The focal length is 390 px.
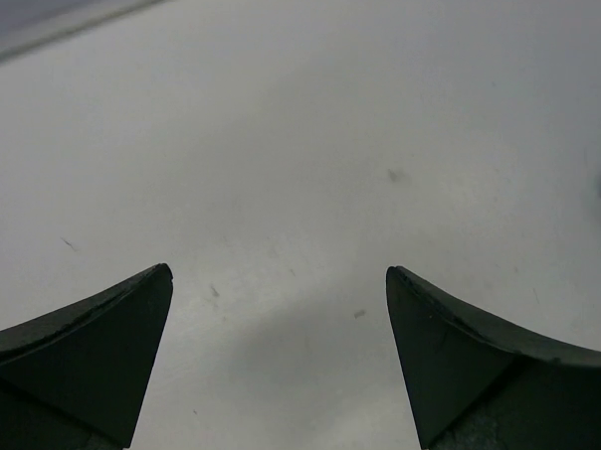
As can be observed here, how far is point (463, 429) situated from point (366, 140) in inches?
11.88

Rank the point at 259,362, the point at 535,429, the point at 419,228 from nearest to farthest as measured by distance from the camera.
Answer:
the point at 535,429, the point at 259,362, the point at 419,228

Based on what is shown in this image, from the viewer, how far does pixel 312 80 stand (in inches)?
14.45

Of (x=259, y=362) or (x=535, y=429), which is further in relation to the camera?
(x=259, y=362)

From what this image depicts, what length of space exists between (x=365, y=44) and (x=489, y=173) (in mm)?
169

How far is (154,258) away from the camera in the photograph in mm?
328

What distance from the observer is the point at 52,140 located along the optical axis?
341mm

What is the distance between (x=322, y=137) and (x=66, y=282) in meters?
0.253

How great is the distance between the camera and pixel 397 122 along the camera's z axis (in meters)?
0.364

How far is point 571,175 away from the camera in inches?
14.35

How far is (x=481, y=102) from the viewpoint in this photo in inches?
14.72

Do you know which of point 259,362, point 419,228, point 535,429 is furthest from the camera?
point 419,228

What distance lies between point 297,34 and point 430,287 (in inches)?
13.03

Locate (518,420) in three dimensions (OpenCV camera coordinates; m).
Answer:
(0.036, 0.032, 0.064)

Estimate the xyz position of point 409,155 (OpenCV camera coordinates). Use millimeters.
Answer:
(99, -63, 359)

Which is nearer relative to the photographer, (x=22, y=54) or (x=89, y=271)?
(x=89, y=271)

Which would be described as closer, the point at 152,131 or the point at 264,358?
the point at 264,358

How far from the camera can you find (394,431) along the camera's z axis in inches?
12.38

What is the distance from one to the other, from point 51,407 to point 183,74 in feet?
1.118

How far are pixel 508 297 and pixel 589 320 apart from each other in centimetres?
7.3

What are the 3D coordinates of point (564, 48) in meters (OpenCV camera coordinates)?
(0.262, -0.176, 0.391)

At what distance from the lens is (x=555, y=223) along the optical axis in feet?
1.165

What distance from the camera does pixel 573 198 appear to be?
36.1cm
